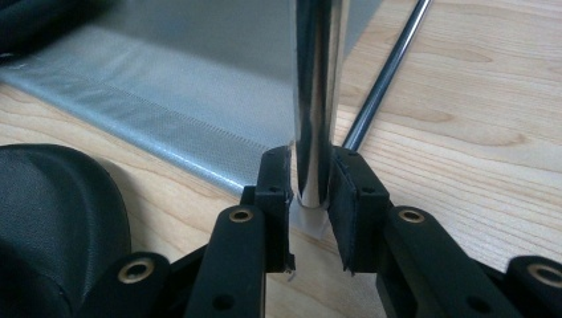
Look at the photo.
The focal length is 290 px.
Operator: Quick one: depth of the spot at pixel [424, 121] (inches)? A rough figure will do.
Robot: 6 in from the camera.
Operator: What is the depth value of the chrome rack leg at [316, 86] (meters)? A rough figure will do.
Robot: The camera is 0.06 m from the chrome rack leg at [316, 86].
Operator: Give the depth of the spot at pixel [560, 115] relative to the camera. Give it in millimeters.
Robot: It's roughly 149 mm from the lens.
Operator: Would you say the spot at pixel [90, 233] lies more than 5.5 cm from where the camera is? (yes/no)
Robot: yes
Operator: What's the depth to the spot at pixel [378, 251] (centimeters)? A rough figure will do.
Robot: The camera is 8 cm from the spot at pixel [378, 251].
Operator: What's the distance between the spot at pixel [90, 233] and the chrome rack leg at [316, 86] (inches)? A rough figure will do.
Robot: Around 4 in.
